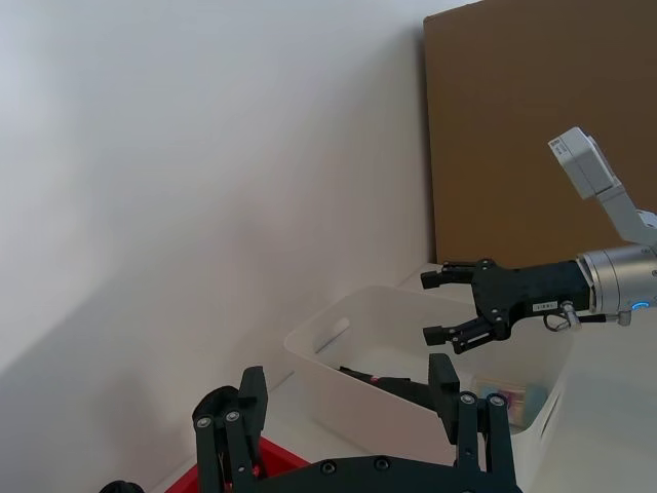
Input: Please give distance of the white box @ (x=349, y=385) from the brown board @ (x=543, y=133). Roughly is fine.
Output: ~55 cm
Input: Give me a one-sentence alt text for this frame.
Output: A wrist camera view of a black gripper in front of a white bin, with a second robot arm's gripper reaching over it from the right.
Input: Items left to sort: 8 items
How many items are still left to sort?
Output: 8 items
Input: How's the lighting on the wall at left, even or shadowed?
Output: Uneven, with soft shadows
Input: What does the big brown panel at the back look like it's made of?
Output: It looks like cardboard.
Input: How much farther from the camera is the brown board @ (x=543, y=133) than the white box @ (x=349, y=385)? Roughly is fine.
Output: ~26 cm
